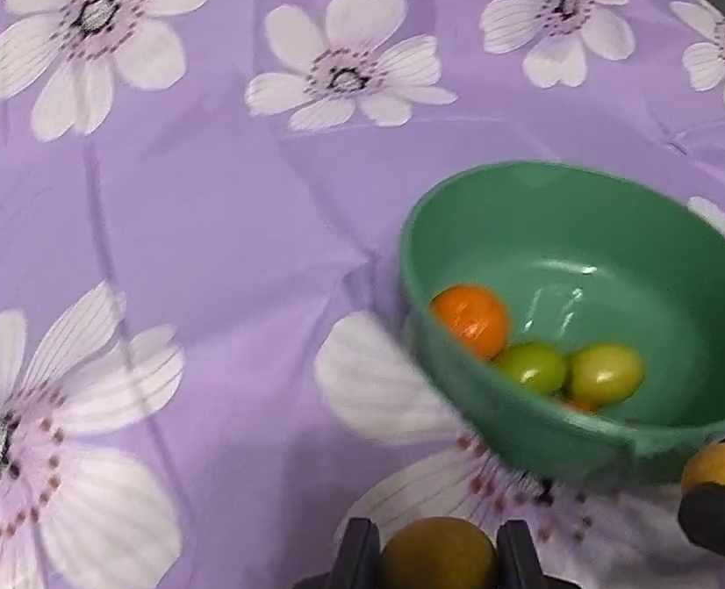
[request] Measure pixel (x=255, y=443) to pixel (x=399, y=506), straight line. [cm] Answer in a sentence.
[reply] The vector from pixel (x=255, y=443) to pixel (x=399, y=506) has a length of 7.6 centimetres.
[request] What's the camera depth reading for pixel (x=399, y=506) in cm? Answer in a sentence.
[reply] Pixel (x=399, y=506) has a depth from the camera of 21.9 centimetres.
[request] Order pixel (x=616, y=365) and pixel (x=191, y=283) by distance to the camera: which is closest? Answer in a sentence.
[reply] Looking at pixel (x=616, y=365) and pixel (x=191, y=283), what sits nearer the lens is pixel (x=616, y=365).
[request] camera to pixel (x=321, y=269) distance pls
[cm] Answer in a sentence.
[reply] In this image, the depth of pixel (x=321, y=269) is roughly 31.3 centimetres.
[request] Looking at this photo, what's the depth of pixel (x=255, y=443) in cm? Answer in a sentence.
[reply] Pixel (x=255, y=443) appears at a camera distance of 24.6 centimetres.
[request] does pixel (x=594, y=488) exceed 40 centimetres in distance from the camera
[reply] No.
